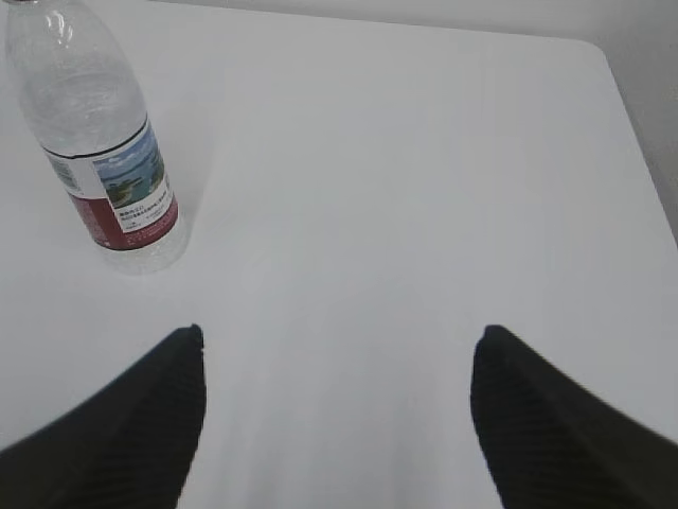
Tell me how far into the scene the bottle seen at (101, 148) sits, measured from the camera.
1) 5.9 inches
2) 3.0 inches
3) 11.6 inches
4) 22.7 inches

3)

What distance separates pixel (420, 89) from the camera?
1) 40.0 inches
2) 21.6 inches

2)

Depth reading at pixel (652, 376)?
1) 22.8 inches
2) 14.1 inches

2)

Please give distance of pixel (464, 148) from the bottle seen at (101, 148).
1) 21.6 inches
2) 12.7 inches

2)

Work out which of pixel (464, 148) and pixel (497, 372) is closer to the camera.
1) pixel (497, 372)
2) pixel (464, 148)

1)

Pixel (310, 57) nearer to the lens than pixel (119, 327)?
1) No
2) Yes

1)

